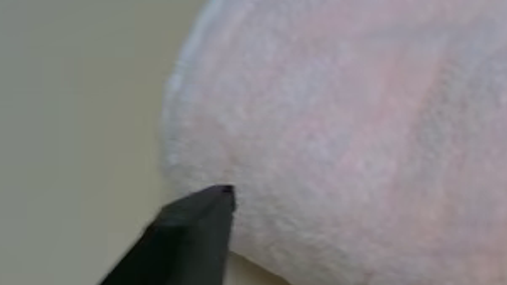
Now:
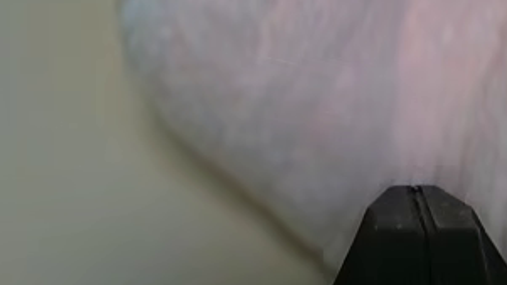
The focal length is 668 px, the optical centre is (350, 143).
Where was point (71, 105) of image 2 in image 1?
[158, 182]
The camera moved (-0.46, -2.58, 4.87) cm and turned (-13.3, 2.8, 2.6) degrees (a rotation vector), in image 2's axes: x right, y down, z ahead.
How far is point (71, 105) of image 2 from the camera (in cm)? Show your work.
Same point in image 1: (158, 182)
Lens distortion: small
Corrected for the turn = (158, 182) rotated by (13.3, -2.8, -2.6) degrees = (118, 35)
Disparity in y = 35 - 105 = -70 px
Pixels from centre = 35 - 143 = -108 px
Depth = (focal length * move down - pixels from centre * move ahead) / disparity = (668 * (-2.58) - (-108) * 4.87) / (-70) = (-1723.44 - (-525.96)) / (-70) = -1197.48 / (-70) = 17.1 cm
